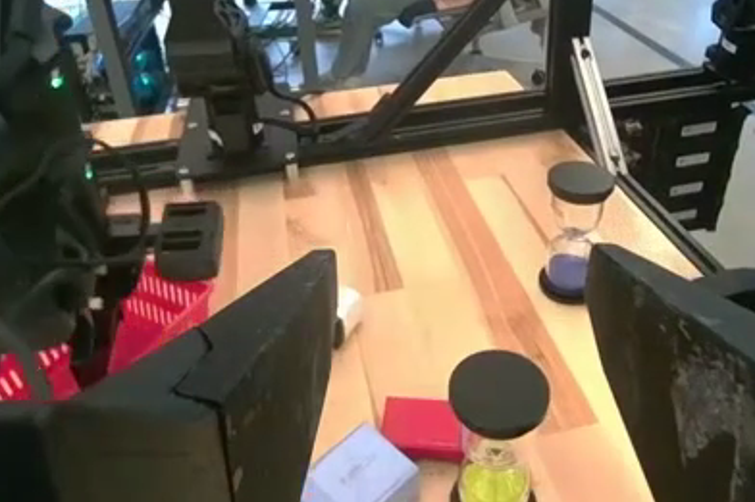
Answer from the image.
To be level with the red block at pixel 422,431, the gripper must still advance 191 mm.
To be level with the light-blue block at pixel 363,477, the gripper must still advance 155 mm.
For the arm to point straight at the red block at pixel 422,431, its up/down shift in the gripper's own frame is 212 mm down.
